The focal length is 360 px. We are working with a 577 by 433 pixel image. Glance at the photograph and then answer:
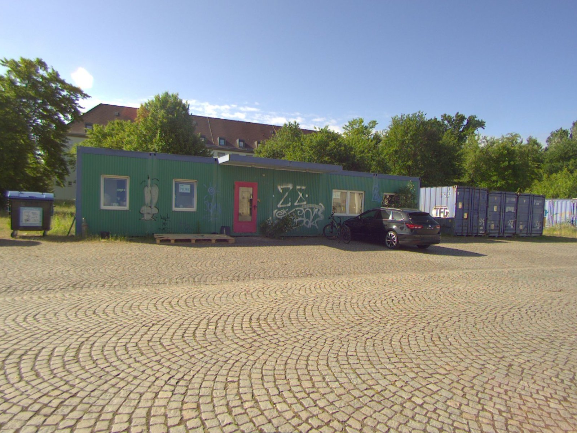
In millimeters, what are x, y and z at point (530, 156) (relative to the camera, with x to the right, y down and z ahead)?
(44562, -10600, 67042)

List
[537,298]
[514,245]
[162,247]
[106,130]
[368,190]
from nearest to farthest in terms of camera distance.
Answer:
[537,298]
[162,247]
[514,245]
[368,190]
[106,130]

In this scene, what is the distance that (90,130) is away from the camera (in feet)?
167

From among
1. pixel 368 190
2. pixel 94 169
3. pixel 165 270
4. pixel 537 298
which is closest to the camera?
pixel 537 298

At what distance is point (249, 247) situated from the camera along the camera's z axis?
34.6ft

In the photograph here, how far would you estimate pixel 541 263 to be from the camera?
10.4 m

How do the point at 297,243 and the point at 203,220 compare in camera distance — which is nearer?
the point at 297,243

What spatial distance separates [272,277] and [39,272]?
4.37 metres

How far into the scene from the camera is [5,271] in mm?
6421

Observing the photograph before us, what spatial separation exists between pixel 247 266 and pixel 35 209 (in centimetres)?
824

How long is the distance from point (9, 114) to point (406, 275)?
37095 millimetres

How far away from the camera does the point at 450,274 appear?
8.04 meters

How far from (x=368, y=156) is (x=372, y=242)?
3107cm

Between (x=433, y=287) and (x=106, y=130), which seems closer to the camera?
(x=433, y=287)

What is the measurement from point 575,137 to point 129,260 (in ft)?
228

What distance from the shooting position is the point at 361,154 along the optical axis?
37123 mm

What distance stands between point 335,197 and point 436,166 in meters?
31.3

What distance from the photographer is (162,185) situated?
1308cm

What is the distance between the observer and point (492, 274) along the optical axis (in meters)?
8.21

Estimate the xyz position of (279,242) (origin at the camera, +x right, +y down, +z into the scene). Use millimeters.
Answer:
(-302, 842, 11992)

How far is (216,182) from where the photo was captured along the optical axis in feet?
46.0

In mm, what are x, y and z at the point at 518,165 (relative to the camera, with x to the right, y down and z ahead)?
(32503, -6893, 51373)
